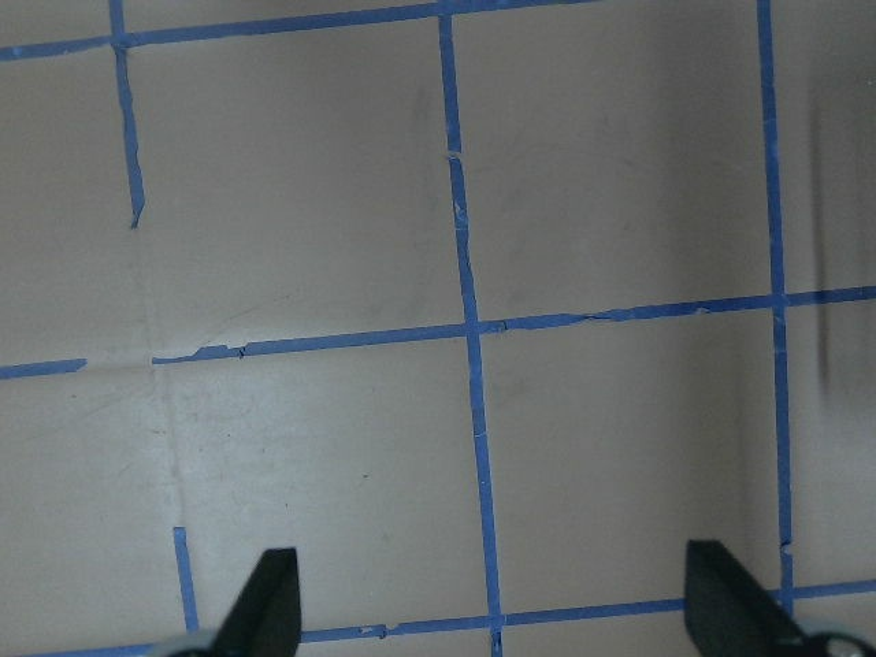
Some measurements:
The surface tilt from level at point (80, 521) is 0°.
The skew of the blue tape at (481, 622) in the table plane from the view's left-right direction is 4°.
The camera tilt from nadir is 6°.
